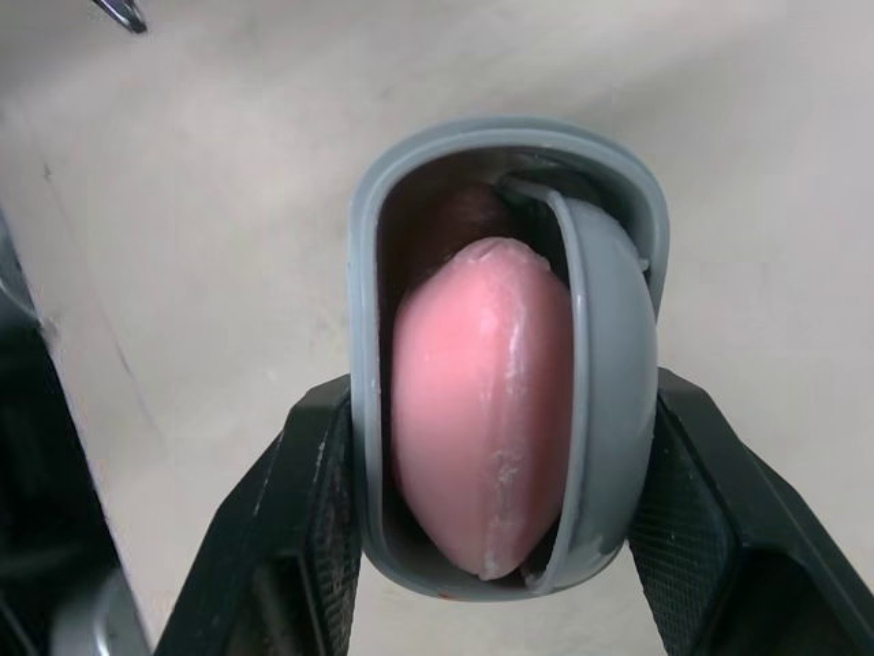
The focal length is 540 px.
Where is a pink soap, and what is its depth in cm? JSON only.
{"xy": [484, 331], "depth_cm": 6.1}
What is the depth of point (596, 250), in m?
0.06
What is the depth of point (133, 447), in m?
0.21
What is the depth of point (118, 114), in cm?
22.9
